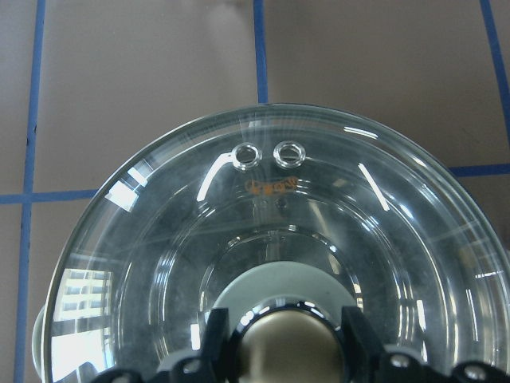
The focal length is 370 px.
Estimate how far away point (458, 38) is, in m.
0.375
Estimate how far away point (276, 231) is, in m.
0.209
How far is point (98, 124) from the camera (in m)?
0.381
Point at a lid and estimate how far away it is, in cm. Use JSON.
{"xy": [243, 189], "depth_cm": 20.7}
